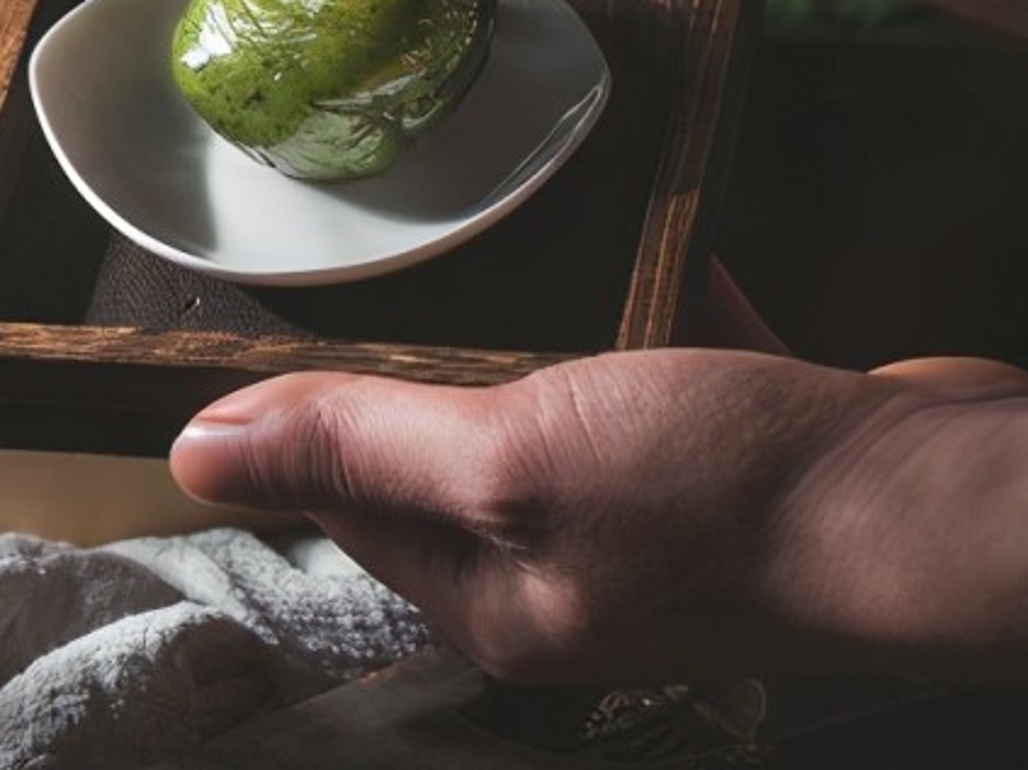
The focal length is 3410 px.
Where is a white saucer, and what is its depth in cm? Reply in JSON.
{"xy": [263, 202], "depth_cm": 57.4}
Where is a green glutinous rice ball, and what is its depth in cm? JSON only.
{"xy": [339, 23], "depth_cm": 55.3}
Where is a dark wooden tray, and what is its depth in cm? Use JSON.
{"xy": [458, 314], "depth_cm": 56.0}
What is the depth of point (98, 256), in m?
0.57
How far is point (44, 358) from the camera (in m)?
0.54
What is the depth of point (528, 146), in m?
0.58
